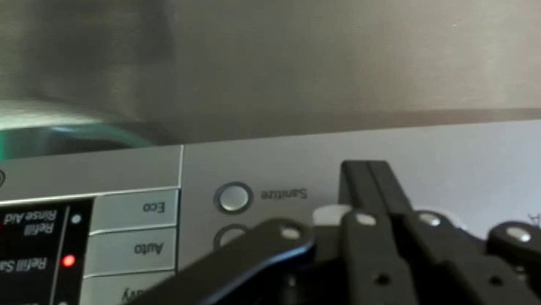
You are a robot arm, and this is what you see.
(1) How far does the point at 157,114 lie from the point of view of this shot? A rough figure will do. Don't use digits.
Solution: twenty-four centimetres
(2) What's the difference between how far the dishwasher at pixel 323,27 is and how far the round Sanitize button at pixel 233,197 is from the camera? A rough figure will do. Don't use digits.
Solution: ten centimetres
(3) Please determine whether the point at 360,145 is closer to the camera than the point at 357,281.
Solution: no
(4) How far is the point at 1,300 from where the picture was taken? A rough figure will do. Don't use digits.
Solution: seventeen centimetres
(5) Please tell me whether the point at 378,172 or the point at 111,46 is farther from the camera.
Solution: the point at 111,46
